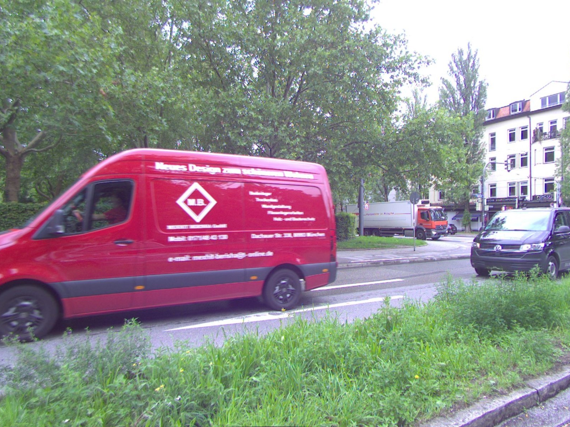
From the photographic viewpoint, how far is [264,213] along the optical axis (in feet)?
19.2

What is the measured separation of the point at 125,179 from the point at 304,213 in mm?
2952

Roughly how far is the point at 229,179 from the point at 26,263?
2.93 metres

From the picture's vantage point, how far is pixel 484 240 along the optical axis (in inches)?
418

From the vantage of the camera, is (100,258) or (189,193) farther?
(189,193)

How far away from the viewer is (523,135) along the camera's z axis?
56.2 meters

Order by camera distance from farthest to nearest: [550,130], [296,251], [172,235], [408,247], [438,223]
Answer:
[550,130]
[438,223]
[408,247]
[296,251]
[172,235]

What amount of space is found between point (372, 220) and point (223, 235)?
33.8 m

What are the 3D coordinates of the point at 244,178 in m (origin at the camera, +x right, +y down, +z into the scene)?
(-0.68, -0.56, 5.78)

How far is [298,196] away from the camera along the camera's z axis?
6223 mm

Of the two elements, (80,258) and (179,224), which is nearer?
(80,258)

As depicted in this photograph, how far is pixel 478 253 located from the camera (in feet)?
34.1

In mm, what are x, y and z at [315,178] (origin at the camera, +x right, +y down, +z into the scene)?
(549, -626, 6475)

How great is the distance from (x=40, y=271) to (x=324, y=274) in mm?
4628

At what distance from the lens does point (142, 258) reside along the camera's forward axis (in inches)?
193

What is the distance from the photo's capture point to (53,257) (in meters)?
4.34

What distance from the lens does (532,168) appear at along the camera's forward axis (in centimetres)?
5417

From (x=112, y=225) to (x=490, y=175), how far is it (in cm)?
6701

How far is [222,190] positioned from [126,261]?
1.73 metres

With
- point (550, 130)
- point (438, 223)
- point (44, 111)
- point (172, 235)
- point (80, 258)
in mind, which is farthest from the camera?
point (550, 130)

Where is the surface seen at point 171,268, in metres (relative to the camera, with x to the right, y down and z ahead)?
(-1.65, 0.77, 5.03)

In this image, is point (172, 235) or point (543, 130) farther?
point (543, 130)

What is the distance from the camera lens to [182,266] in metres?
5.13
